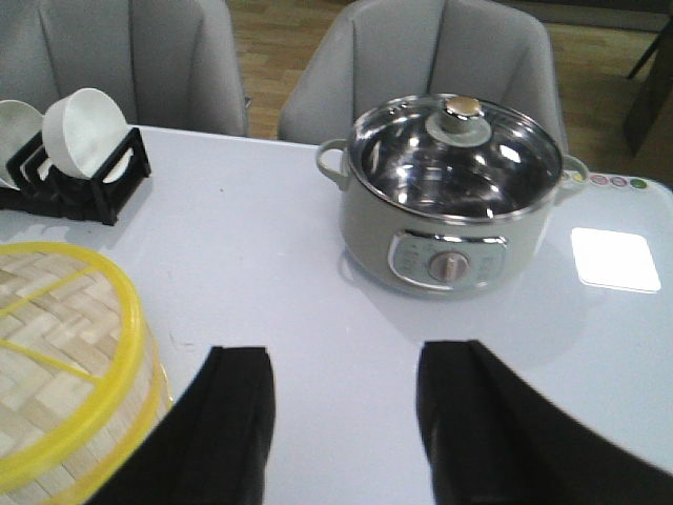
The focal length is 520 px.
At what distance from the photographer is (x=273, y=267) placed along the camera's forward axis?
25.67 inches

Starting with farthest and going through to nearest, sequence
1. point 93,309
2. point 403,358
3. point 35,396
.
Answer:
point 403,358 > point 93,309 > point 35,396

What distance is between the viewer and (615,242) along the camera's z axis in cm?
69.9

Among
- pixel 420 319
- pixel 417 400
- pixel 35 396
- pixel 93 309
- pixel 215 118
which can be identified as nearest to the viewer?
pixel 417 400

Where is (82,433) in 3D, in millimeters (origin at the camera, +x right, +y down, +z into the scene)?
(-174, 134, 363)

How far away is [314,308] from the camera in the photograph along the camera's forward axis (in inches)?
23.94

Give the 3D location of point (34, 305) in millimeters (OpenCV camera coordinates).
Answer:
(-233, 51, 408)

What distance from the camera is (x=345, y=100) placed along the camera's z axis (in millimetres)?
911

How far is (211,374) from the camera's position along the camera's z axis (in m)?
0.099

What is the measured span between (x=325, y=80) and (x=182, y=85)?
259mm

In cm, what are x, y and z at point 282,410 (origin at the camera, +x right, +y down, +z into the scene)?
(-5.0, 16.9, 51.6)

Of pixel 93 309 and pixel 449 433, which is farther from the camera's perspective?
pixel 93 309

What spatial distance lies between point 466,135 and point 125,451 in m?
0.443

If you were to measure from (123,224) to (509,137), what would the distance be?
0.504m

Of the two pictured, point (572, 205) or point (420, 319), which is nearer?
point (420, 319)

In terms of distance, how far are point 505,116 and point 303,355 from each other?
1.201 ft

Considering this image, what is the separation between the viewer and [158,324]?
23.05 inches

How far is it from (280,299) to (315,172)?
24.6cm

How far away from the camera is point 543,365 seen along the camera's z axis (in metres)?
0.562

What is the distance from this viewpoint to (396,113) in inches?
25.13

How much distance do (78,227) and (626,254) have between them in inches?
28.42

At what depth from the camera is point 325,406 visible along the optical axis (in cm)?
52.1

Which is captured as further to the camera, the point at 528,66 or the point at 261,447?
the point at 528,66
